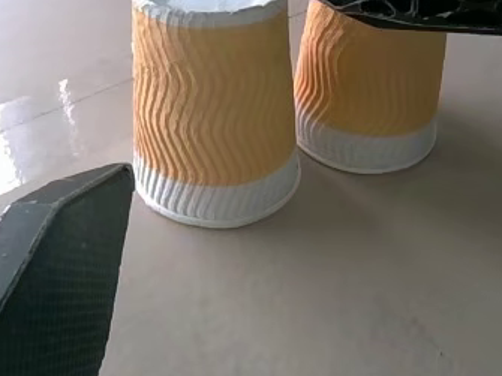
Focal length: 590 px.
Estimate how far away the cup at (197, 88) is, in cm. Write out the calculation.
Physical size ≈ 6.1 cm
Edges: (134, 90), (291, 87)
Apparent size = √((291 - 134)² + (90 - 87)²) = 157 px
Distance from the camera = focal length × physical size / apparent size = 590 × 6.1 / 157 = 22.9 cm
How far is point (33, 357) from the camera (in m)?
0.064
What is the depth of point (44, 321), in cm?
6.7
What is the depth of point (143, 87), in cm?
22.5
